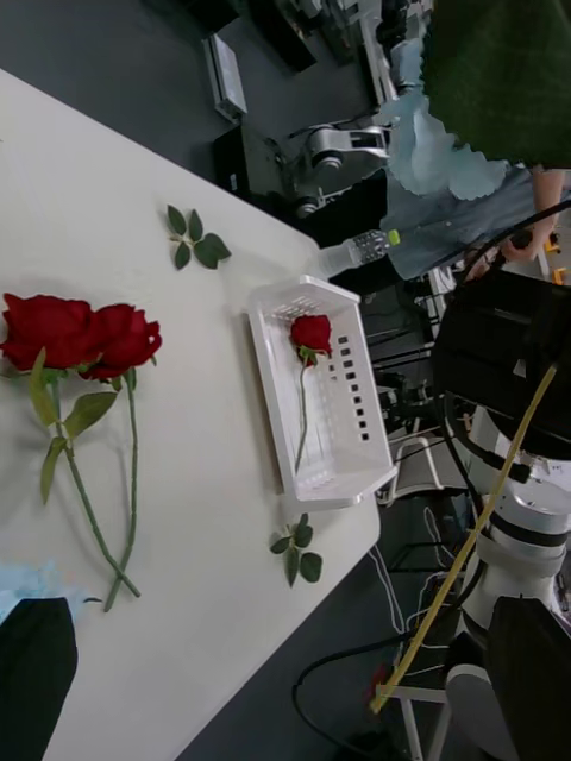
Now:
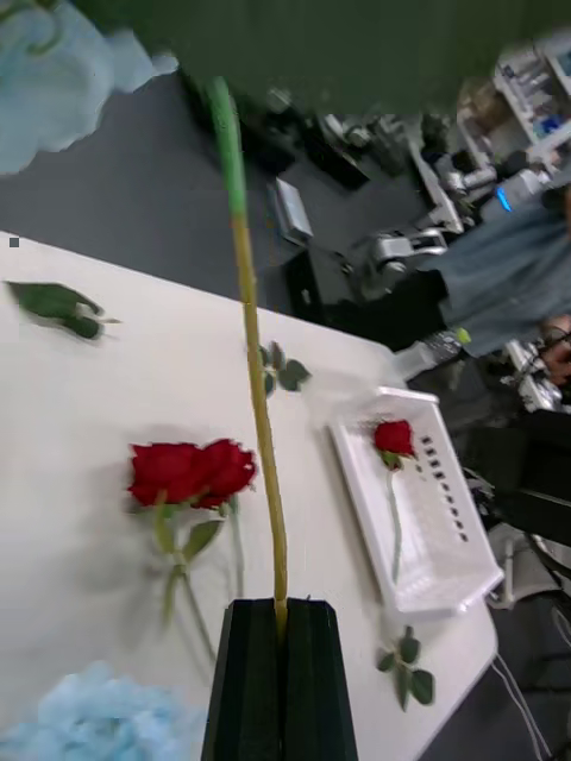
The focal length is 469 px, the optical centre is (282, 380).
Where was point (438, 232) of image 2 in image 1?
[380, 131]
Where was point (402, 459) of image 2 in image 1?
[317, 356]
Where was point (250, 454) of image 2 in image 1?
[155, 326]
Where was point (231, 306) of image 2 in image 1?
[145, 156]
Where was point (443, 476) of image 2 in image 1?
[354, 376]
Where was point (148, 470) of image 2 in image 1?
[25, 326]
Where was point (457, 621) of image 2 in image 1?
[348, 511]
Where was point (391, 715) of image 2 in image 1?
[279, 591]
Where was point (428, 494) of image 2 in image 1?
[338, 393]
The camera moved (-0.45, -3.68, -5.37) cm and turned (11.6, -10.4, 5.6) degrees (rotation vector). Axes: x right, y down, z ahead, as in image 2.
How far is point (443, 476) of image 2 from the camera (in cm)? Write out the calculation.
Same point in image 1: (354, 376)
Lens distortion: small
With the camera's turn undone = (354, 376) rotated by (-11.6, 10.4, -5.6) degrees = (451, 462)
Shift in y = 462 - 476 = -14 px
Pixels from centre = 462 - 380 = 82 px
Depth = (focal length · move down - pixels from centre · move ahead) / shift = (469 · (-3.68) - 82 · (-5.37)) / (-14) = (-1725.92 - (-440.34)) / (-14) = -1285.58 / (-14) = 91.8 cm
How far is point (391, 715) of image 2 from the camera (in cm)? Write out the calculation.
Same point in image 1: (279, 591)
Lens distortion: small
With the camera's turn undone = (279, 591) rotated by (-11.6, 10.4, -5.6) degrees = (399, 719)
Shift in x = 399 - 391 = 8 px, too small to triangulate
Depth ≈ 65.7 cm
